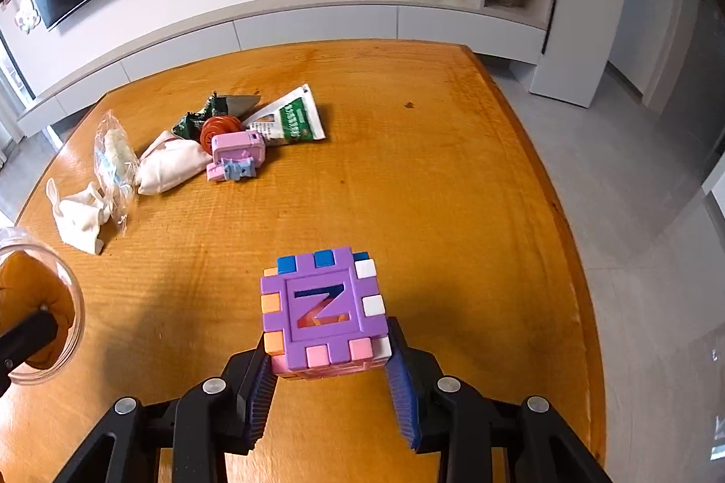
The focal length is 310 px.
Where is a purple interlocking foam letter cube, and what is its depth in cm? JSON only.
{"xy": [325, 310], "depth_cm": 9.8}
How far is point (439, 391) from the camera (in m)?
0.072
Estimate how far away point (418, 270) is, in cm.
19.3
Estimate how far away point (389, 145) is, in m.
0.253
